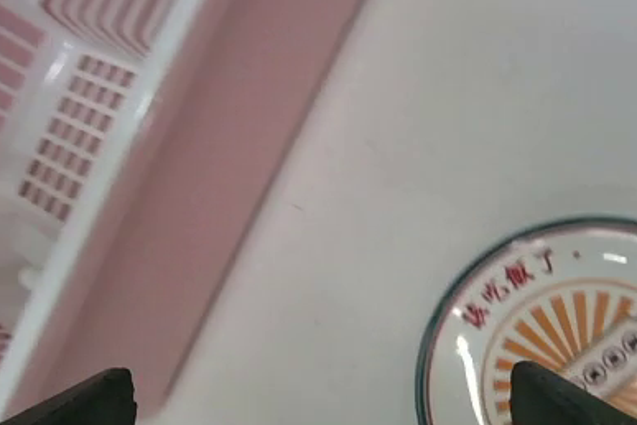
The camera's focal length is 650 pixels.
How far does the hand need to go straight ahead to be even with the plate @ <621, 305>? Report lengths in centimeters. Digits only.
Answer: 13.2
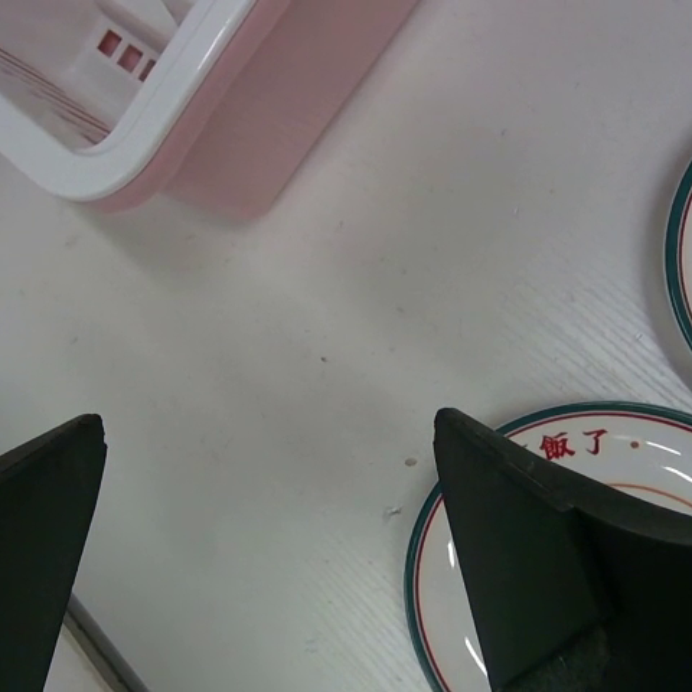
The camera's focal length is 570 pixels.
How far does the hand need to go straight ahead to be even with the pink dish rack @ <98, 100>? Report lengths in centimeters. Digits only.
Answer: 26.4
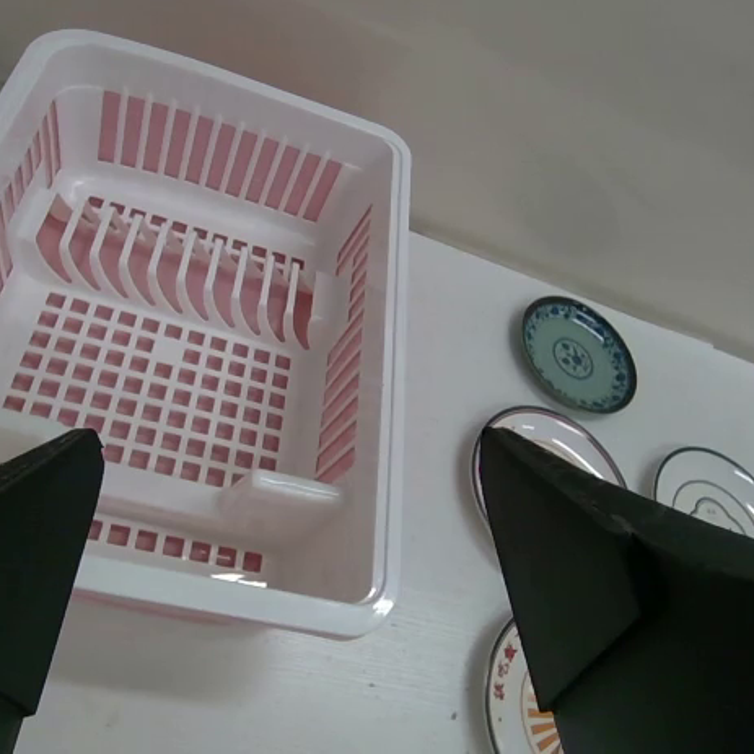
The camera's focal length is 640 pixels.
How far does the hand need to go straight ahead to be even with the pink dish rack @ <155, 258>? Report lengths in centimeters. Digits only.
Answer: 32.3
